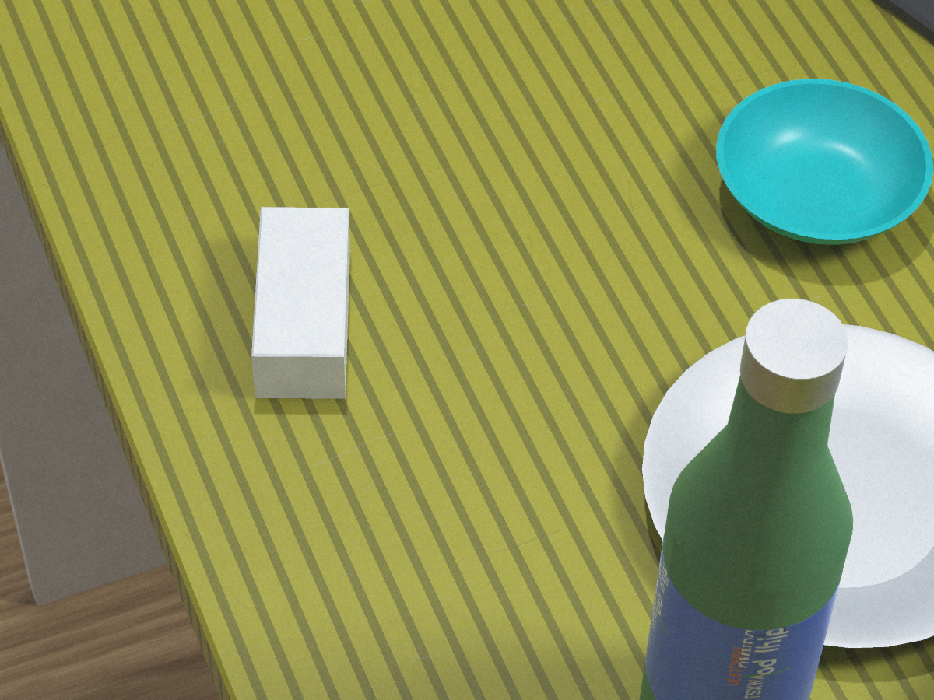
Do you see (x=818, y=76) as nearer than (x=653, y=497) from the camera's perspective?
No

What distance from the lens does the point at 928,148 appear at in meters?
1.039

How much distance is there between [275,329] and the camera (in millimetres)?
966

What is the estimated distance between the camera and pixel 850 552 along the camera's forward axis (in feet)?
3.073

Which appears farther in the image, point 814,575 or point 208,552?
point 208,552

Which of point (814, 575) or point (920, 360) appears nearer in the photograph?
point (814, 575)

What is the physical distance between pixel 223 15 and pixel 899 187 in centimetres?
31.9

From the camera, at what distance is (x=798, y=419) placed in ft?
2.362

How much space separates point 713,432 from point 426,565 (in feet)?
0.419

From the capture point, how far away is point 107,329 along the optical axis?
1002 mm

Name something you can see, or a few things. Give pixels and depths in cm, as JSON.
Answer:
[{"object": "box", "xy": [301, 303], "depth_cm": 97.5}]

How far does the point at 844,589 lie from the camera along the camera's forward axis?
0.925 m

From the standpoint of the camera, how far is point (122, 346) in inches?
39.25

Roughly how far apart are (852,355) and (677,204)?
113mm

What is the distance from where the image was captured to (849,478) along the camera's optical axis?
958mm

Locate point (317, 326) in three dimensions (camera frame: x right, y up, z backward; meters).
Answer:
(-0.060, 0.009, -0.968)

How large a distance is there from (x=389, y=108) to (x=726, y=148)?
0.503ft

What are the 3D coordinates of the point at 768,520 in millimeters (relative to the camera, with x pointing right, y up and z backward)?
(94, -53, -752)
